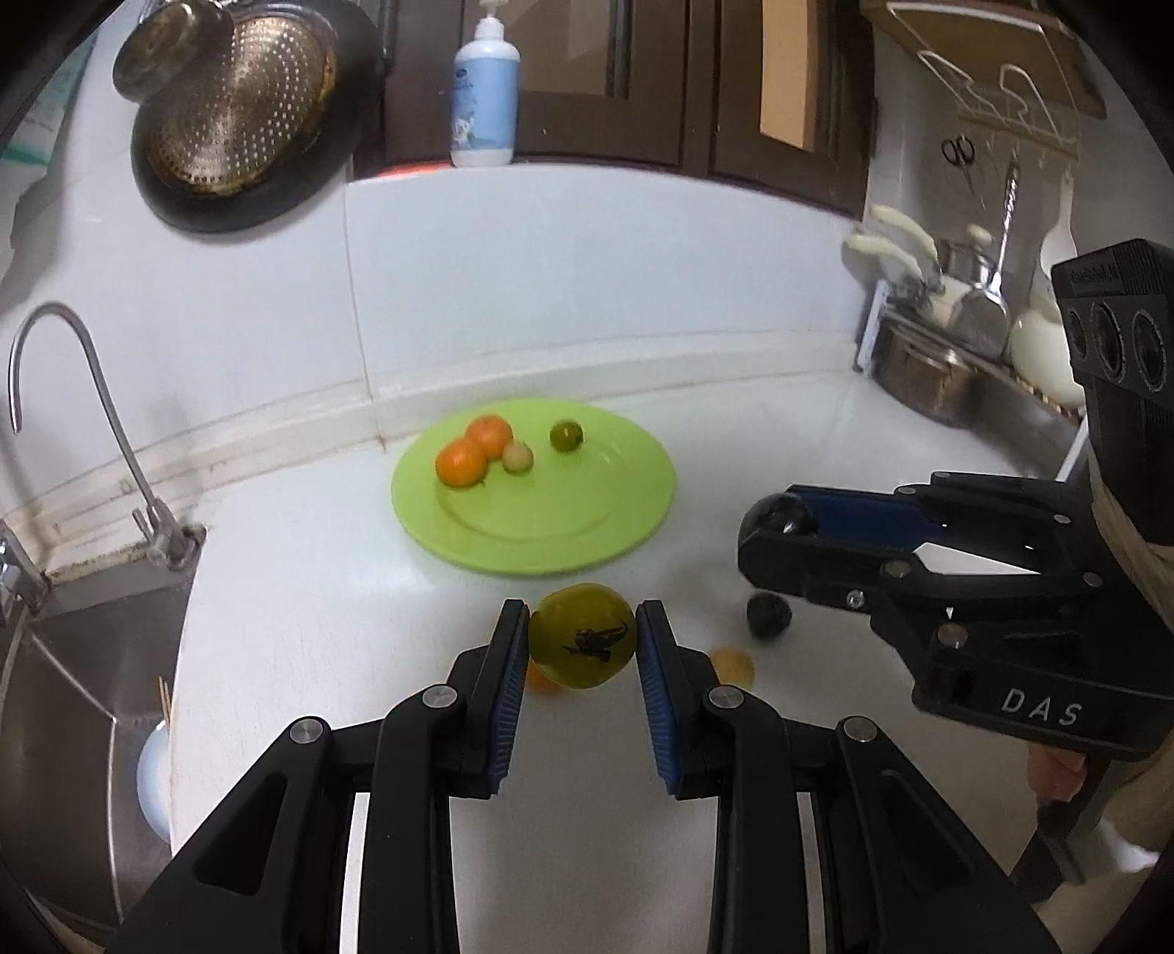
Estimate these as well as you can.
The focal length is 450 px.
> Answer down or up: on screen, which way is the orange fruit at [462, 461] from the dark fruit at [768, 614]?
Up.
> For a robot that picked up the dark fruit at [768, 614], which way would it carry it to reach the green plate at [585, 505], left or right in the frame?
Left.
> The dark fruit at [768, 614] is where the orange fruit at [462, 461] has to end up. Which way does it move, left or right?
Right.
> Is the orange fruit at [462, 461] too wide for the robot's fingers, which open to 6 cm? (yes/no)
No.
